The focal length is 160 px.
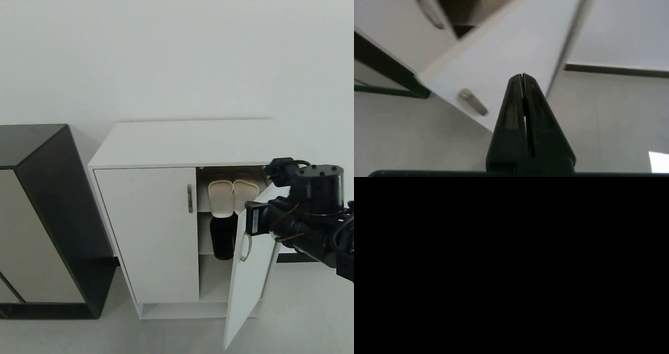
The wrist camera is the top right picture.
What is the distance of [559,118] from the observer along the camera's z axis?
0.833 metres

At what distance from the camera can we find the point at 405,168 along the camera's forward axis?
856 millimetres

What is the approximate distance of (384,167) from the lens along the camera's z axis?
2.876ft

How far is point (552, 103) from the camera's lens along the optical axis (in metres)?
0.866
